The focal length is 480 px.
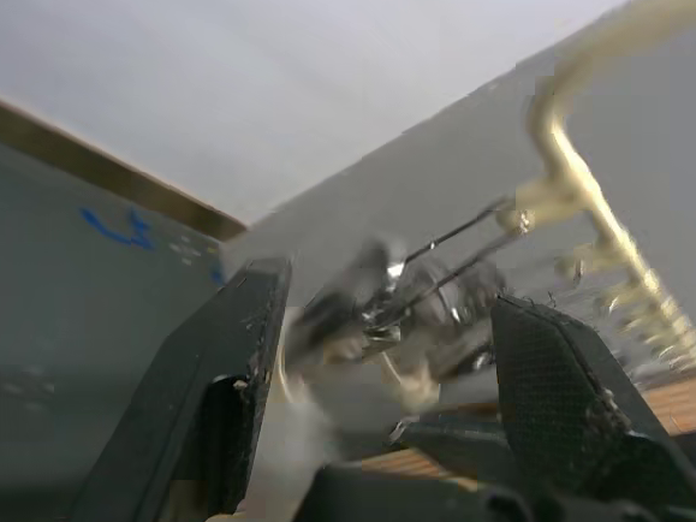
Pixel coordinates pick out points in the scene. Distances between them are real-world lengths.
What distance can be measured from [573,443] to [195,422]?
0.185 ft

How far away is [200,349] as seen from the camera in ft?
0.229

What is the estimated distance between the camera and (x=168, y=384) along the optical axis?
0.212ft

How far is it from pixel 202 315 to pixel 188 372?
13 millimetres

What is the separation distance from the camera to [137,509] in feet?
0.175

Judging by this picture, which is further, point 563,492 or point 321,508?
point 563,492

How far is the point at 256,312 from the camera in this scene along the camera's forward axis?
0.256 feet

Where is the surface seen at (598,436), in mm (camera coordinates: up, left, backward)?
(-25, -36, -67)

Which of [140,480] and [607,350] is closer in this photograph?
[140,480]

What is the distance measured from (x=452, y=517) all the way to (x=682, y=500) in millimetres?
33

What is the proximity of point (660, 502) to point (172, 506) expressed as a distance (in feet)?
0.207

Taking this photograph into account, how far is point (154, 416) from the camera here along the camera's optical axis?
61 mm

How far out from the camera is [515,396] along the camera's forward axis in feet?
0.301

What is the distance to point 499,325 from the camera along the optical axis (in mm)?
103

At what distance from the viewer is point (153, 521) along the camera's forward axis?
0.174 feet

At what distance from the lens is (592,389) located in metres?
0.070

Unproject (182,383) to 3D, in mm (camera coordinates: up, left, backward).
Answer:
(-17, 22, -65)

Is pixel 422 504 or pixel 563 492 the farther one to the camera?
pixel 563 492

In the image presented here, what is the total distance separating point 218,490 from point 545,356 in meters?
0.059

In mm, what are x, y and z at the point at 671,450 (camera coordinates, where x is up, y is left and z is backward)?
(-26, -44, -62)
